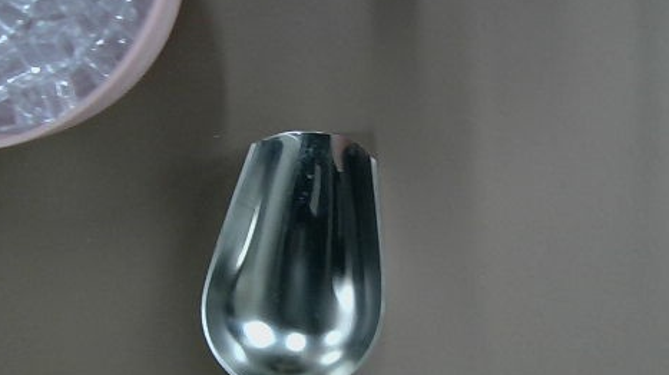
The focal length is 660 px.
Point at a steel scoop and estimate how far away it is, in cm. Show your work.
Pixel: (292, 299)
Opposite edges: (204, 322), (356, 369)
Size in the image = √((356 - 204)² + (369 - 322)²) = 159 px
Real size ≈ 8.6 cm
Depth = focal length × real size / size in the image = 660 × 8.6 / 159 = 35.7 cm
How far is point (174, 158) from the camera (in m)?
0.391
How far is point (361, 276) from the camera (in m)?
0.373
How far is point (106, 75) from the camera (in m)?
0.328
